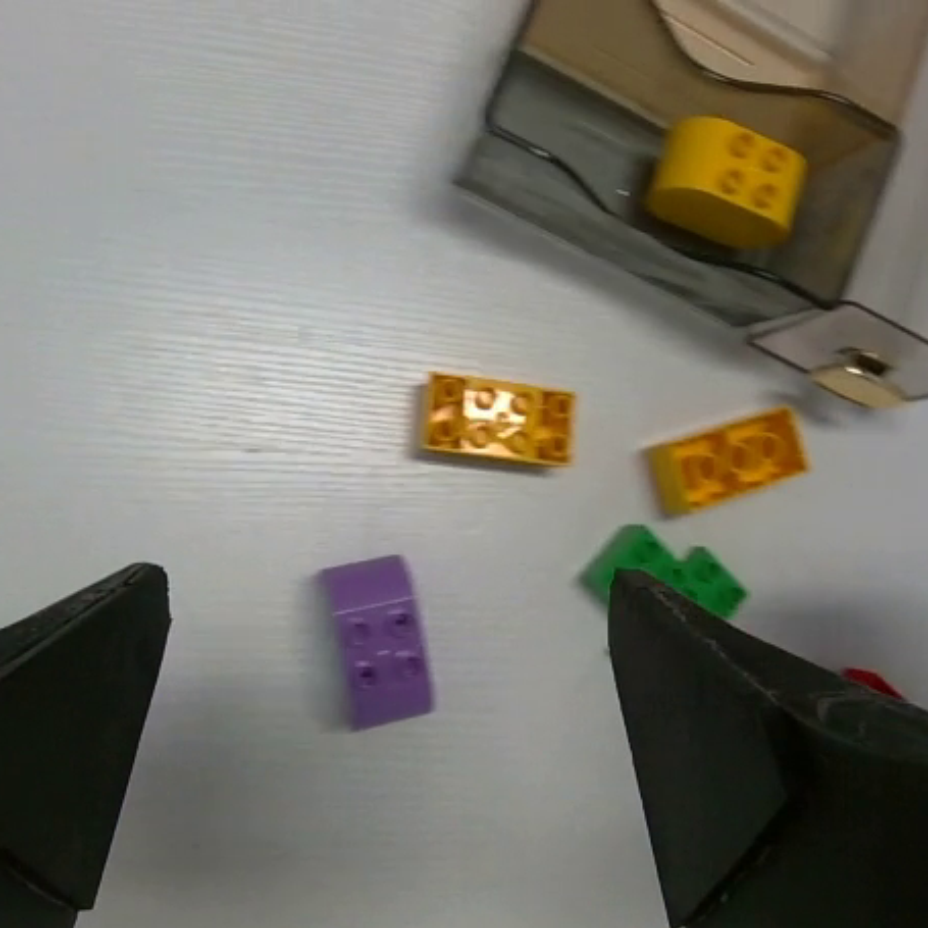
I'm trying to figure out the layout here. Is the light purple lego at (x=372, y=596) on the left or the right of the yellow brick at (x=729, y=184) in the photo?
left
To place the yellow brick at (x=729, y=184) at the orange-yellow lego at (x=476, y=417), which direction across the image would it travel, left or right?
left
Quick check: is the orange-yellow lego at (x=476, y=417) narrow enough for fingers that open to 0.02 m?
no
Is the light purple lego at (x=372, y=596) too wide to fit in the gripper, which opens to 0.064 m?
no
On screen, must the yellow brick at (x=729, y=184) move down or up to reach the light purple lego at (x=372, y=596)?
down
